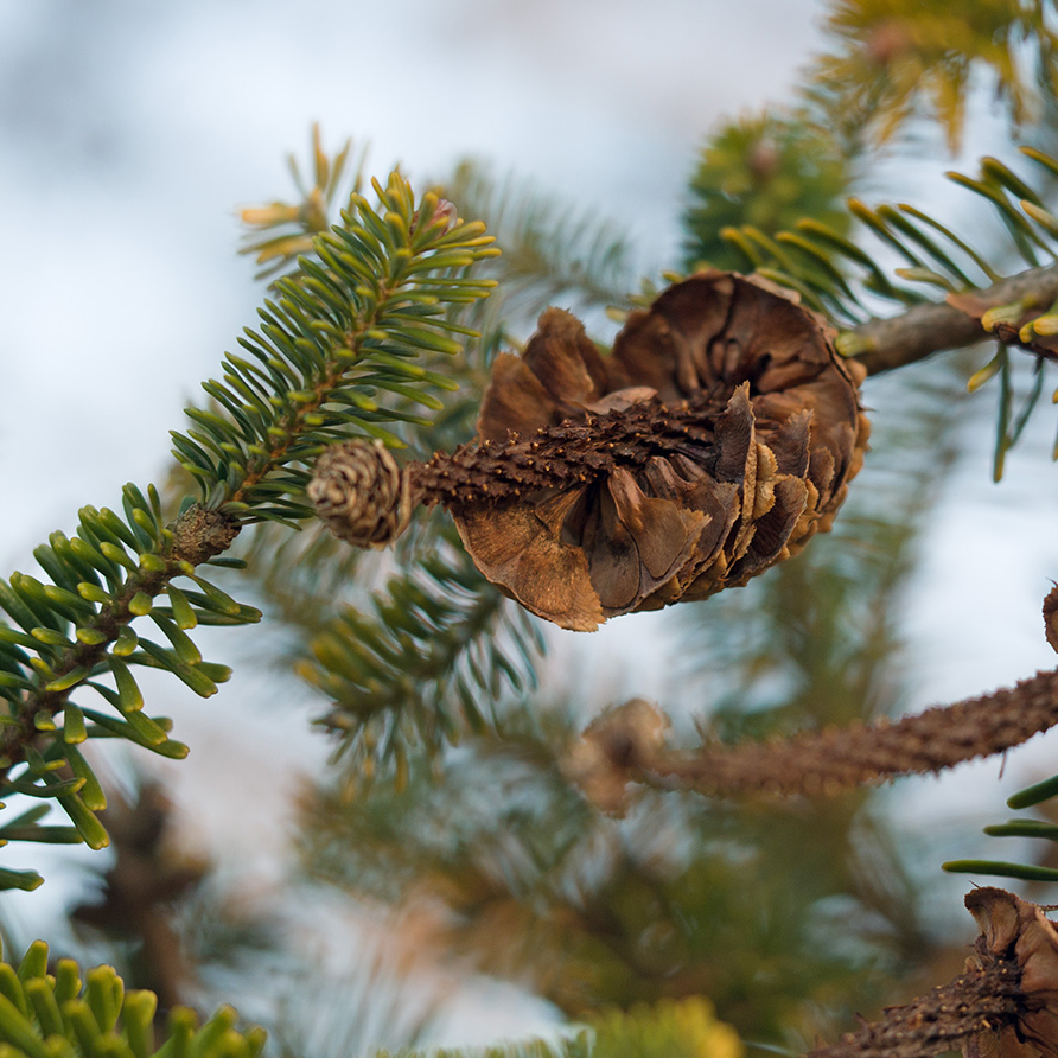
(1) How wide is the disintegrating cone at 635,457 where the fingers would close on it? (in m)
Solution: 0.036 m
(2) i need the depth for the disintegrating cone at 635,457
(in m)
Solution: 0.143 m
